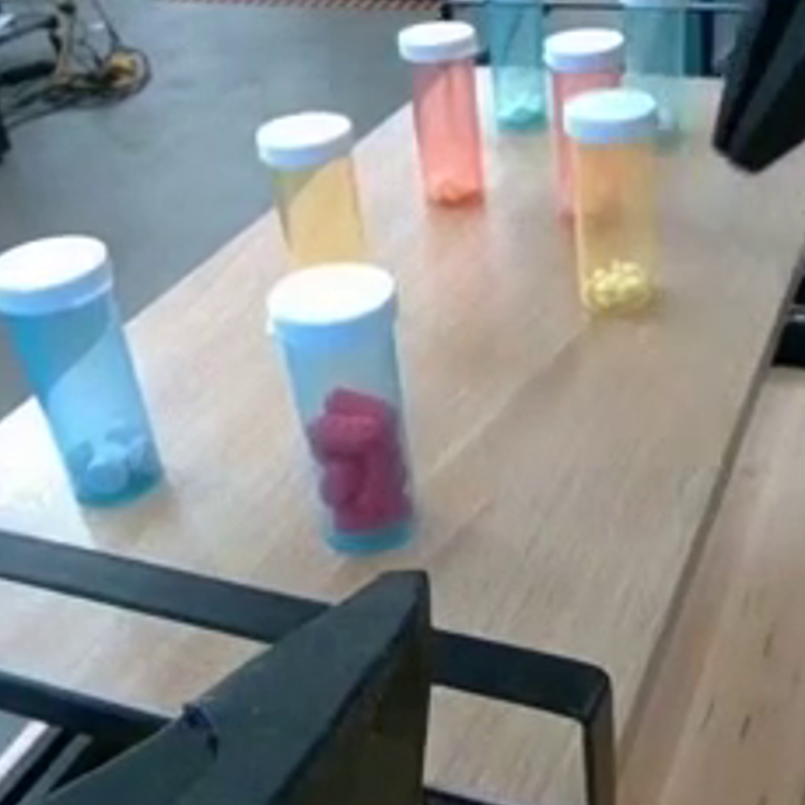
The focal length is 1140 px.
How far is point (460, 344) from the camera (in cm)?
32.8
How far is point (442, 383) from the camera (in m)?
0.312
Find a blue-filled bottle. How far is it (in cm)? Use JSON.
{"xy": [50, 285], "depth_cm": 24.3}
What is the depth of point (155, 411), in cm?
30.8
